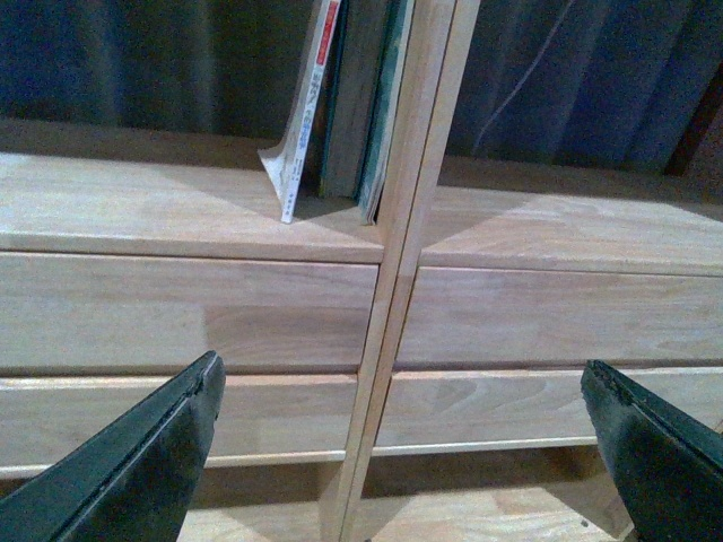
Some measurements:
Q1. how much deeper in the frame is point column 458, row 329 than point column 149, row 400
A1. About 41.8 cm.

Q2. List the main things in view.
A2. Wooden shelves, books, gripper fingers

Q3. Which is more close to camera, point column 20, row 157 or the paperback seen at column 307, row 107?
A3. The paperback seen at column 307, row 107.

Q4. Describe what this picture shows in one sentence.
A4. A pale wooden shelving unit holds a few upright books beside a vertical post, with two dark gripper fingers reaching in from the lower corners.

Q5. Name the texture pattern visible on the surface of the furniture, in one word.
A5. Woodgrain

Q6. Tell me the distance from the camera to the drawers seen at column 193, row 306.
A6. About 42.6 cm.

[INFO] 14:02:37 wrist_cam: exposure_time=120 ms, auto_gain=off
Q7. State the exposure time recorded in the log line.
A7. 120 ms

Q8. How long would a straight line from the drawers seen at column 193, row 306 to the paperback seen at column 307, row 107 be?
A8. About 21.0 cm.

